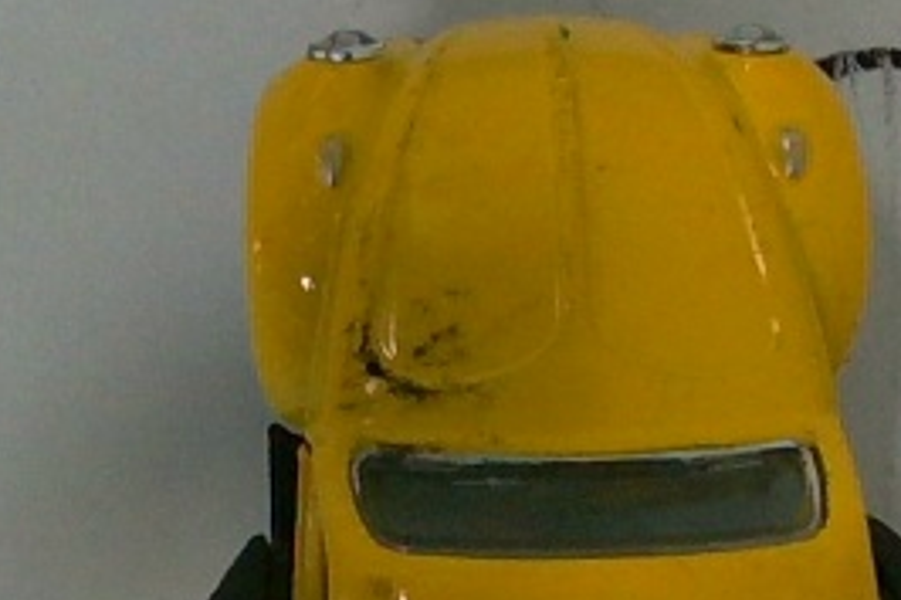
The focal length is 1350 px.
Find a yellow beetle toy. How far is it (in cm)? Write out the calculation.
Position in the image: (574, 550)
Endpoints: (295, 550), (864, 530)
Size in the image = sqrt((864 - 295)**2 + (550 - 530)**2) = 569 px
Physical size ~ 3.5 cm
Depth = focal length * physical size / size in the image = 1350 * 3.5 / 569 = 8.3 cm
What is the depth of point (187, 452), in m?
0.11
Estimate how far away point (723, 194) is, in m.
0.09
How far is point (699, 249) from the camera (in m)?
0.09
